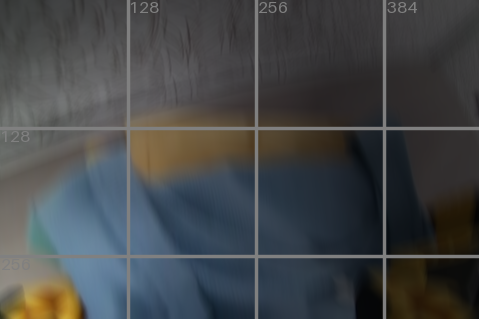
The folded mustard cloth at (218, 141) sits 111 millimeters from the gripper's fingertips.
